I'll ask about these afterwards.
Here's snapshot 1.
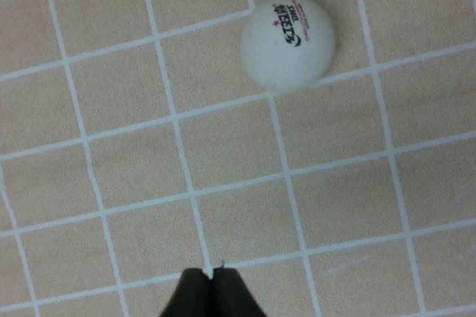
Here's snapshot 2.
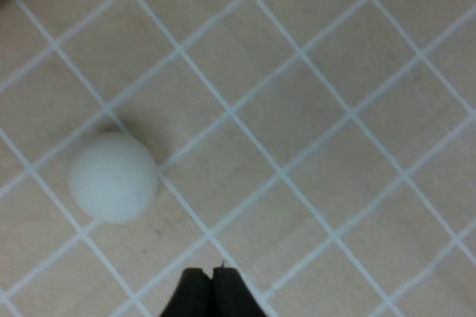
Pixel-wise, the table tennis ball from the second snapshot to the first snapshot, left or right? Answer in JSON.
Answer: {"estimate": "right"}
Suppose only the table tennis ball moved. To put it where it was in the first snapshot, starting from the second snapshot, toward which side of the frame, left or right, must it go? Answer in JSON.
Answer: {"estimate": "right"}
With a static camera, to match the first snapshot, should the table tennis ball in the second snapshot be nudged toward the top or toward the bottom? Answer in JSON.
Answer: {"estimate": "toward the top"}
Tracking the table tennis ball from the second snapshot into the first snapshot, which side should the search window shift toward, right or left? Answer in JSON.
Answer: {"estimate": "right"}
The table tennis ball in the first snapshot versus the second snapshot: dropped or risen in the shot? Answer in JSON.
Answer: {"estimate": "risen"}
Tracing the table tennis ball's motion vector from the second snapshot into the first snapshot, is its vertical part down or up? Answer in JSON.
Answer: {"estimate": "up"}
